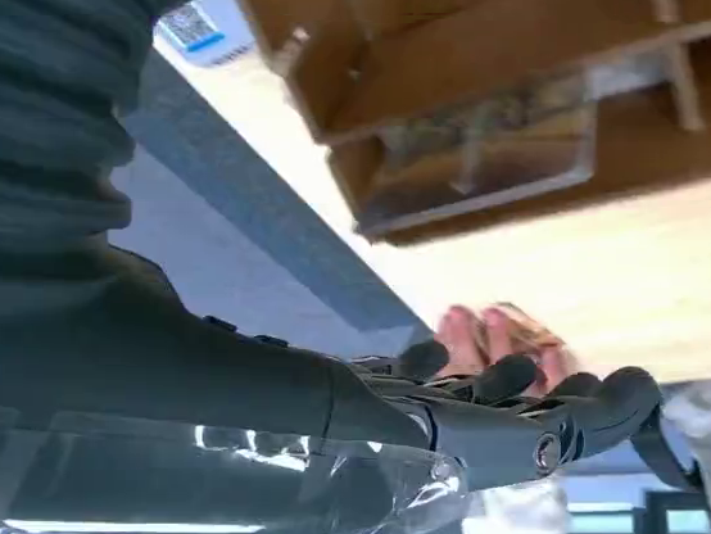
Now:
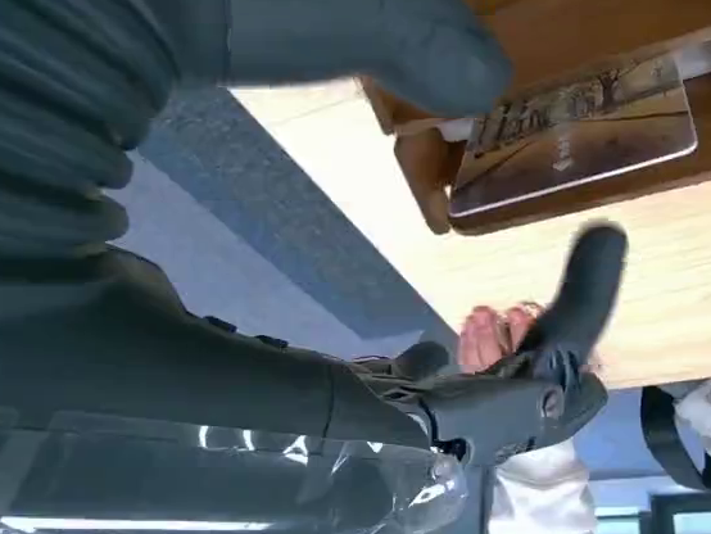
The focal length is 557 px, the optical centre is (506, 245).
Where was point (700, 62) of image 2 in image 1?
[632, 76]
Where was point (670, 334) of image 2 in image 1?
[646, 338]
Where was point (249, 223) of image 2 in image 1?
[245, 214]
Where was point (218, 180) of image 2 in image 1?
[215, 170]
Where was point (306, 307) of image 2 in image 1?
[302, 298]
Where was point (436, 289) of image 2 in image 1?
[411, 288]
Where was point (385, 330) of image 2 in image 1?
[381, 323]
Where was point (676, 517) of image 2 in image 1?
[669, 514]
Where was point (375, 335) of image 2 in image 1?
[371, 328]
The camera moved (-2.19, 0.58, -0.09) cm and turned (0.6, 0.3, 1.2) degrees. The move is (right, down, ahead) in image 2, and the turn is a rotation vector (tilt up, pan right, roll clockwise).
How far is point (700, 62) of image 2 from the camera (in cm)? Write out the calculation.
In image 1: (632, 76)
Lens distortion: small
With the camera's turn undone = (632, 76) rotated by (-0.6, -0.3, -1.2) degrees = (625, 80)
Disparity in x = 625 − 700 = -75 px
Pixels from centre = 625 − 506 = 119 px
Depth = (focal length × move right − pixels from centre × move ahead) / disparity = (557 × (-2.19) − 119 × (-0.09)) / (-75) = (-1219.83 − (-10.71)) / (-75) = -1209.12 / (-75) = 16.1 cm
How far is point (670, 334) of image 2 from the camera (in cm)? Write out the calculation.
In image 1: (646, 338)
Lens distortion: small
With the camera's turn undone = (646, 338) rotated by (-0.6, -0.3, -1.2) degrees = (645, 341)
Disparity in x = 645 − 670 = -25 px
Pixels from centre = 645 − 506 = 139 px
Depth = (focal length × move right − pixels from centre × move ahead) / disparity = (557 × (-2.19) − 139 × (-0.09)) / (-25) = (-1219.83 − (-12.51)) / (-25) = -1207.32 / (-25) = 48.3 cm
